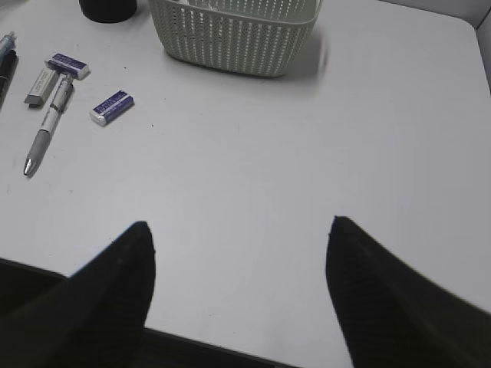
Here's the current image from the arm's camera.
Which gripper side, right or left, should face away from the eraser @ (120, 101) for a sideways push, as the camera sees it? -> right
Which direction, left or right, would the eraser travel in this view if relocated farther from the gripper on the same side? -> left
